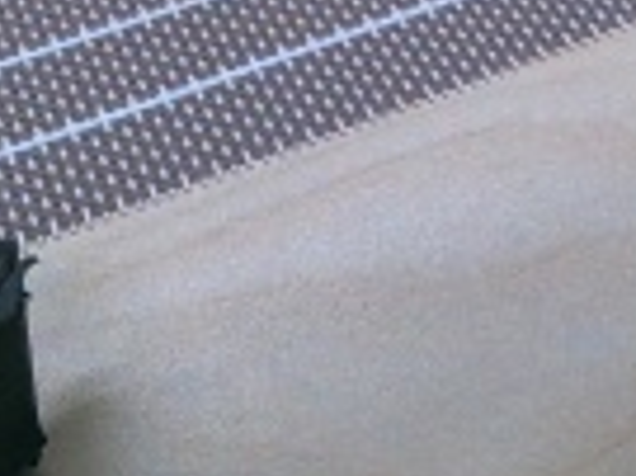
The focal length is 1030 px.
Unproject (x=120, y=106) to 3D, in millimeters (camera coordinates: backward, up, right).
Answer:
(-122, 16, -23)

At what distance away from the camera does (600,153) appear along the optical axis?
0.12 m

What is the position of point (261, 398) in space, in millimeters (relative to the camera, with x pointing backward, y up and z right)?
(-105, -16, -6)

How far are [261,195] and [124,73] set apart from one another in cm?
2.4

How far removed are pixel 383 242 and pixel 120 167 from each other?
0.03m

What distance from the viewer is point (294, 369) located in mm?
106

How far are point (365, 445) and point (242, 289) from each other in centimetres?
2.2

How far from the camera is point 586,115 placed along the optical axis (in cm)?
12.0

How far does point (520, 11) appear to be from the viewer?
0.419 feet

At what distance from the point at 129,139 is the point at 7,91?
1.7 cm

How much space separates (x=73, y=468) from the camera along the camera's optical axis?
0.334ft

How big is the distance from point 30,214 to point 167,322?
21 millimetres

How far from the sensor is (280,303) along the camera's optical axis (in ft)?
0.36

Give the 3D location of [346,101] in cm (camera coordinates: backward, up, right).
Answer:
(-12.2, 1.6, 0.3)

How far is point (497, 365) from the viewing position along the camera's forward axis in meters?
0.11

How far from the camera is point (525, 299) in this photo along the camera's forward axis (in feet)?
0.36

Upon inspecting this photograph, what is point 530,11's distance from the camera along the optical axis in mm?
128

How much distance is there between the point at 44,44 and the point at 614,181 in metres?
0.07
